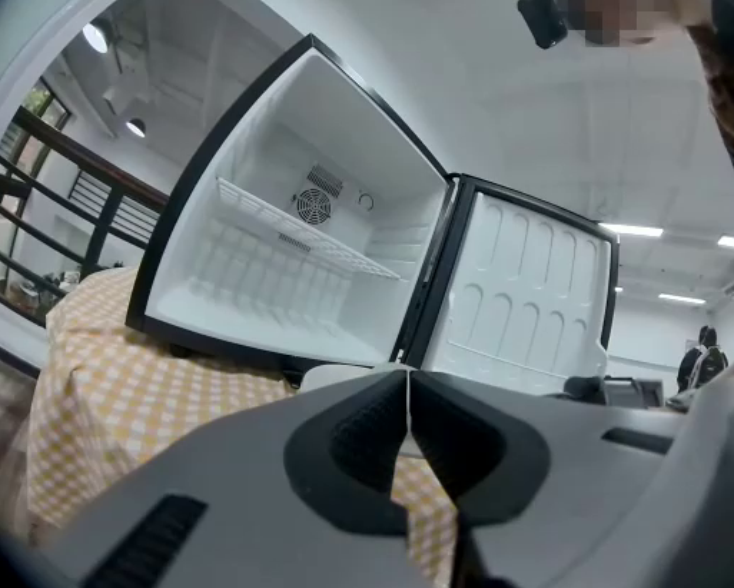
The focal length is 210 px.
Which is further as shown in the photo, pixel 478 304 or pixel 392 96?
pixel 392 96

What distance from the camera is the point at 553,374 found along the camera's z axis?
0.313m

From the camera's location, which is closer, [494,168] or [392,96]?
[392,96]

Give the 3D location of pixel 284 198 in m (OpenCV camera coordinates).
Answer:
(-0.184, -0.202, 0.434)

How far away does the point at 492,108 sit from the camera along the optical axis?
1.764m

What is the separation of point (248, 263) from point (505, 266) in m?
0.512

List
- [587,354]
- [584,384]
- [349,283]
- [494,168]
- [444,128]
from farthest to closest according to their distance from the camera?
[494,168] → [444,128] → [349,283] → [587,354] → [584,384]

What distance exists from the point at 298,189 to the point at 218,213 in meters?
0.174

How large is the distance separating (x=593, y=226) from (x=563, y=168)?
3.205 metres

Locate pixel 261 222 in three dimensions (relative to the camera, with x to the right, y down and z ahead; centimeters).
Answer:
(-22.3, -14.3, 42.1)

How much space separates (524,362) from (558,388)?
0.317 feet

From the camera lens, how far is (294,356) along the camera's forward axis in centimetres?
30.6

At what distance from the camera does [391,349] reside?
41.0 centimetres

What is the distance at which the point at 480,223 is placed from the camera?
37.3cm

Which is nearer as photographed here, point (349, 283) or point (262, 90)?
point (262, 90)

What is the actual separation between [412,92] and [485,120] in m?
1.360

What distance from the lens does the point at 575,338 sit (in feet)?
1.007

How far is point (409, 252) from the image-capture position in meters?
0.439

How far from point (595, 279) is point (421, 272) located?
382mm

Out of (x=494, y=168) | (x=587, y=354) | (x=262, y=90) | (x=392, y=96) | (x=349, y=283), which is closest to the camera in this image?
(x=262, y=90)

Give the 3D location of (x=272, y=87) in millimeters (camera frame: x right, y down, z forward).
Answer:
(-133, -257, 200)

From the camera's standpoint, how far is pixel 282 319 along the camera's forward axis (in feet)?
1.420

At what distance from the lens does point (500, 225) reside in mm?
366
